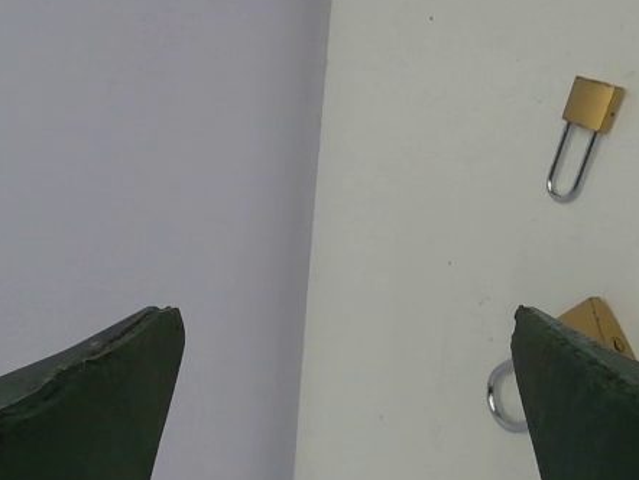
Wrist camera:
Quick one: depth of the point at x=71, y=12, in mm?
555 mm
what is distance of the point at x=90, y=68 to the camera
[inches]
22.4 in
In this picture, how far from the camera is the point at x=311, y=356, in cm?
65.9 cm
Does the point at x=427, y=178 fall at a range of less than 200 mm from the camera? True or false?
False
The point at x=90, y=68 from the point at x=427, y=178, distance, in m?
0.350 m
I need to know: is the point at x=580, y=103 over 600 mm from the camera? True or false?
False
